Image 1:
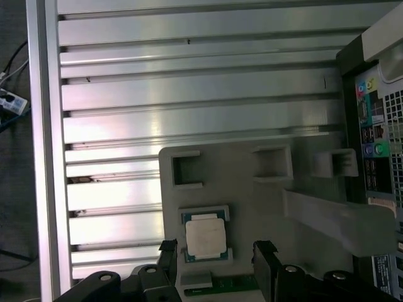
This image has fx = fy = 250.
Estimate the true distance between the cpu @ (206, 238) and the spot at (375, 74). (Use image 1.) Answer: ~0.246 meters
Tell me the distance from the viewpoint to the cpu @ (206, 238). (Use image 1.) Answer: ~0.270 meters
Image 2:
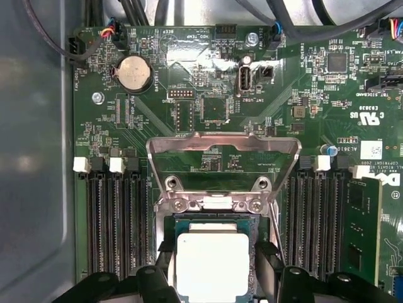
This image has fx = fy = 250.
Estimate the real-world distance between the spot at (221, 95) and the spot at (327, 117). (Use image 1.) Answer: ~0.133 meters
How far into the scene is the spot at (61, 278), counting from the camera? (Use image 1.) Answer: ~0.284 meters
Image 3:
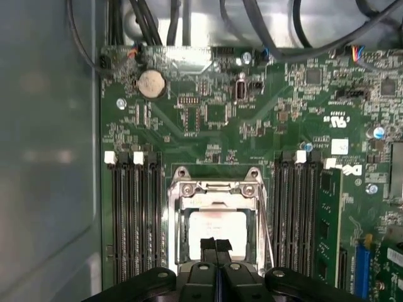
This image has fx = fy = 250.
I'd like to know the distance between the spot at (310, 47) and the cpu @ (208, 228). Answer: ~0.162 meters
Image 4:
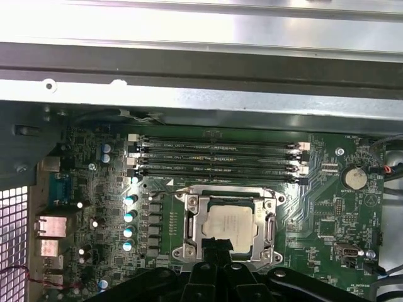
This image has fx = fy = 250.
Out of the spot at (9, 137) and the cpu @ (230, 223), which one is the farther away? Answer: the cpu @ (230, 223)
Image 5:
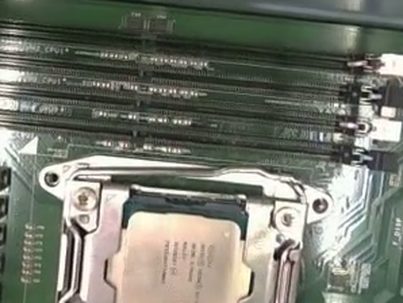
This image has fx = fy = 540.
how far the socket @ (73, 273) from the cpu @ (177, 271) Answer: ~0.037 meters
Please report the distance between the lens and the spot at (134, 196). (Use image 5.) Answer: ~0.186 meters
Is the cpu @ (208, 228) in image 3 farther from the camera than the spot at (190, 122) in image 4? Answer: no
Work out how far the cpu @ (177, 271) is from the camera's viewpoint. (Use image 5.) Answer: ~0.187 meters
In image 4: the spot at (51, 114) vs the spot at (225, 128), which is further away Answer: the spot at (225, 128)
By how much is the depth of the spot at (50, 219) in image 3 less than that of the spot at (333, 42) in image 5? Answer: 0.055 meters
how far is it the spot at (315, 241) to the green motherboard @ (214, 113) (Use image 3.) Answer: ~0.129 meters
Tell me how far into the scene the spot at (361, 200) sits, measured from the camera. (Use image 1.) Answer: ~0.282 meters
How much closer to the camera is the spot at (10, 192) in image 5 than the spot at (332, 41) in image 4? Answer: 0.068 meters
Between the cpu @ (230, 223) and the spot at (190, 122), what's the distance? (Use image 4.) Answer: ~0.099 meters
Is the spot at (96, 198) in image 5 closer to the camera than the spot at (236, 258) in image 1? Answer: yes
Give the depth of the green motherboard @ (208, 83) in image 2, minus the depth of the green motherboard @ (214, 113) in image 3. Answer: -0.039 meters
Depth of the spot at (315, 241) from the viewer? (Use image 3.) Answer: ~0.196 meters
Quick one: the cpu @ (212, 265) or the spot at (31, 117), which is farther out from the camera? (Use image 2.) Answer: the cpu @ (212, 265)
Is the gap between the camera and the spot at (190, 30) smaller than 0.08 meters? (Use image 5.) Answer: no
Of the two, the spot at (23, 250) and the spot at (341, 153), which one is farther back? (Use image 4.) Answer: the spot at (341, 153)
